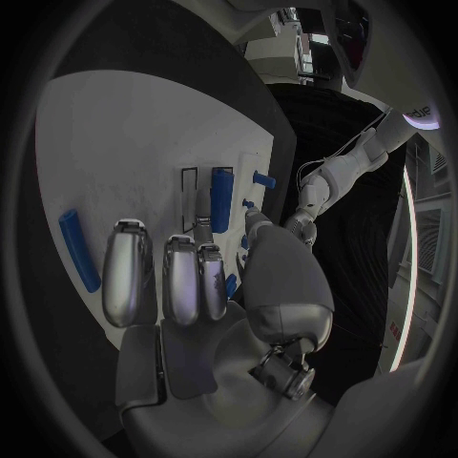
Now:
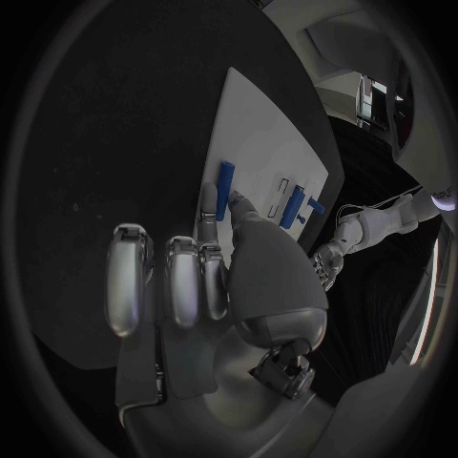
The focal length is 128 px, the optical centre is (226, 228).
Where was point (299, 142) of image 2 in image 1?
[207, 107]
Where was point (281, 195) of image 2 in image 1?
[196, 190]
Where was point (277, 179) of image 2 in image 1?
[180, 173]
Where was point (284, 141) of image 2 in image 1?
[174, 113]
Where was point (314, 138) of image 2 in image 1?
[236, 97]
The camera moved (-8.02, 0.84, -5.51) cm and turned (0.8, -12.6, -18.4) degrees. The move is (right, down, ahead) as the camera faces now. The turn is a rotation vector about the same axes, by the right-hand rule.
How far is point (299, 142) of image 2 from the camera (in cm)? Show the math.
In image 1: (207, 107)
Lens distortion: too large to triangulate
Depth by eye ≈ 17.4 cm
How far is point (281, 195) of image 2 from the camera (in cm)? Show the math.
In image 1: (196, 190)
Lens distortion: too large to triangulate
Depth by eye ≈ 19.0 cm
